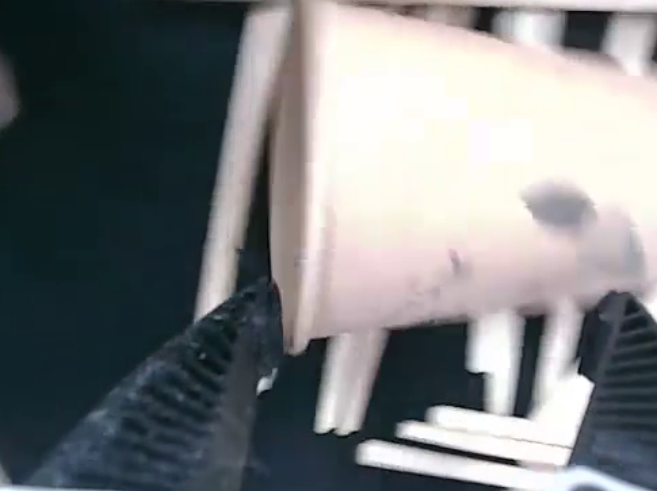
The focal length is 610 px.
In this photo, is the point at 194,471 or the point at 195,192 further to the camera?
the point at 195,192

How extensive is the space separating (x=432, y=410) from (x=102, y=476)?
0.120 metres

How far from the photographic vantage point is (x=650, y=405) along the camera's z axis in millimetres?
92

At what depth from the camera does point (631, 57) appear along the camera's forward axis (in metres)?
0.173

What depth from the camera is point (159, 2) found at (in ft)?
0.557

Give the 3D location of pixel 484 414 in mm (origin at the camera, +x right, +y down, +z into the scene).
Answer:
(47, 51, 187)

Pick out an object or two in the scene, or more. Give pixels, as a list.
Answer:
- paper cup [500, 202]

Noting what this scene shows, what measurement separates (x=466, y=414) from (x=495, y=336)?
2.6 centimetres

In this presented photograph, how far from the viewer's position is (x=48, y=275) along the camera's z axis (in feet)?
0.591

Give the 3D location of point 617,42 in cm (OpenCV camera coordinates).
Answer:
(8.2, -5.8, 17.3)

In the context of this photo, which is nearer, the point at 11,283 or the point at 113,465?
the point at 113,465

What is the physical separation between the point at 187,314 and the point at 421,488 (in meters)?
0.088

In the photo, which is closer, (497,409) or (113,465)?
(113,465)

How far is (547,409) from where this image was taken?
0.186 meters

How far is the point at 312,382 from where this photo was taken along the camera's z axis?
0.185 m

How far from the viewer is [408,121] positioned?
0.385 ft

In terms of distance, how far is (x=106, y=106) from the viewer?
17.3cm

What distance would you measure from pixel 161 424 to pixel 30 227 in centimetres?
10.8
